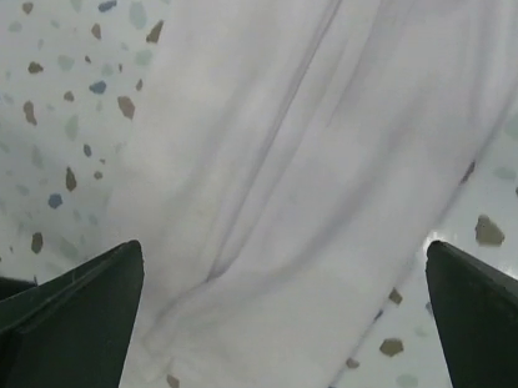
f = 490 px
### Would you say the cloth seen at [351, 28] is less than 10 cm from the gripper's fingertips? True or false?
false

